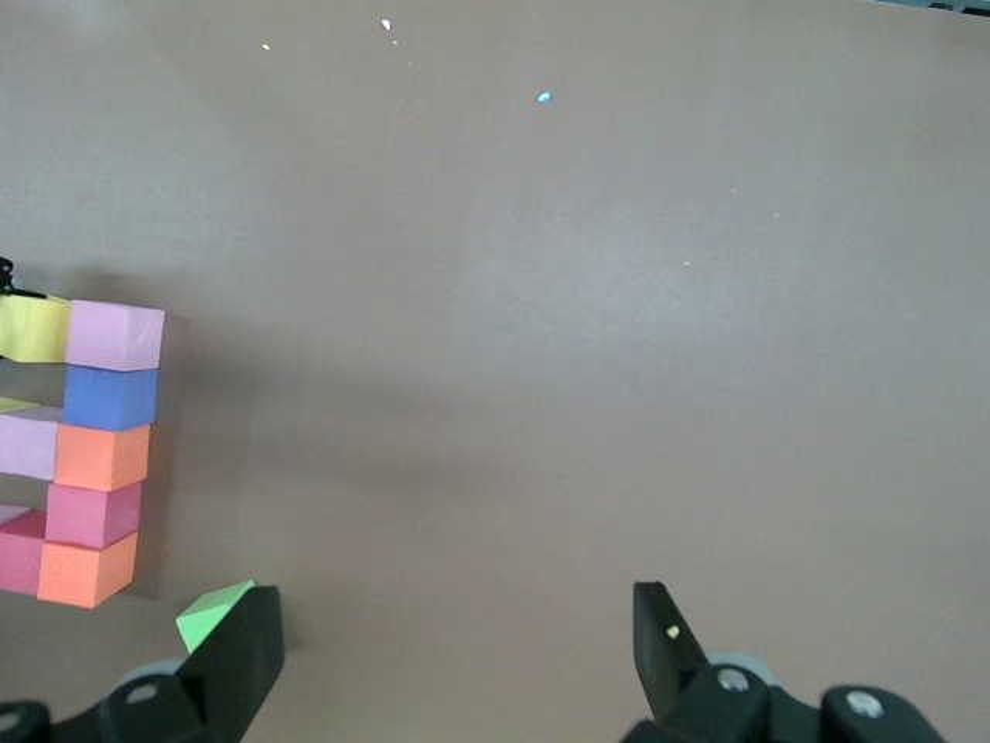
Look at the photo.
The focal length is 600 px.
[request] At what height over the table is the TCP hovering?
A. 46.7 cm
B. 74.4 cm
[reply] A
